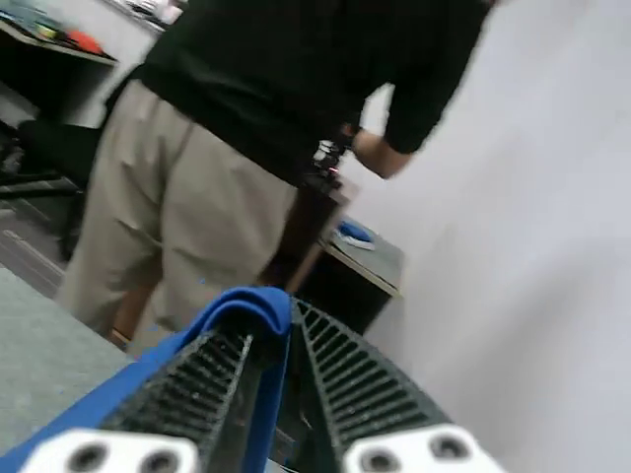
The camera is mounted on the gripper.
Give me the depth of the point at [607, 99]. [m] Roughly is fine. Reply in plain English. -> The distance between the lens and the point at [607, 99] is 1.14 metres.
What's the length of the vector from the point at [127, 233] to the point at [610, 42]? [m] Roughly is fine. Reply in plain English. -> A straight line from the point at [127, 233] to the point at [610, 42] would be 1.35 metres long.
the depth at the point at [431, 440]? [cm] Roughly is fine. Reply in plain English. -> Seen from the camera, the point at [431, 440] lies at a depth of 8 centimetres.
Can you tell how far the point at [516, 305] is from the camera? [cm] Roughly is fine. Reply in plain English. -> Along the camera's viewing axis, the point at [516, 305] is 105 centimetres out.
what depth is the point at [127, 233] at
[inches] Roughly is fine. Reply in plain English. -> From the viewpoint of this photo, the point at [127, 233] is 30 inches away.
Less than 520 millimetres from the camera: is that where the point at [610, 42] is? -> no
